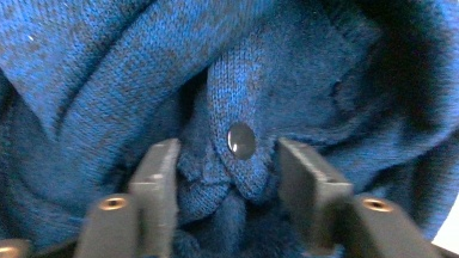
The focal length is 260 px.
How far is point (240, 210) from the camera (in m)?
0.094
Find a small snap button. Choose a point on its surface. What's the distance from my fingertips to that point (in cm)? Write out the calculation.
Where the fingertips would meet: pixel (227, 160), depth ≈ 11.4 cm
Small snap button: pixel (242, 141), depth ≈ 9.3 cm
Forward = object depth − fingertip depth = 9.3 − 11.4 = -2.1 cm
Right of the fingertips ≈ 0.3 cm
Down from the fingertips ≈ -0.8 cm
Distance = √(forward² + right² + down²) = √((-2.1)² + 0.3² + (-0.8)²) = 2.3 cm
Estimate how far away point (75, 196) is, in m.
0.092
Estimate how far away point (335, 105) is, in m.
0.101
